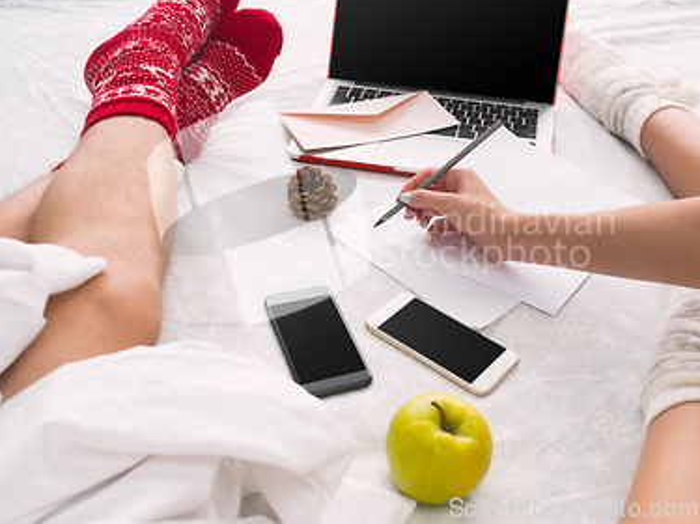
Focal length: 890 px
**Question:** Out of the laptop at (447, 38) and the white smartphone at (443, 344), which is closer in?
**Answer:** white smartphone

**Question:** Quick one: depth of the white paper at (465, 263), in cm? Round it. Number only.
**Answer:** 87

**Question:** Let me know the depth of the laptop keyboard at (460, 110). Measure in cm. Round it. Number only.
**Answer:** 110

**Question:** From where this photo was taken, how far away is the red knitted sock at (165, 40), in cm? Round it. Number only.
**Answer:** 108

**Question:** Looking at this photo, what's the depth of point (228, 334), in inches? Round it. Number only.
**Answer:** 32

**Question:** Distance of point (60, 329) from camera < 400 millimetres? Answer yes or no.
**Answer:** no

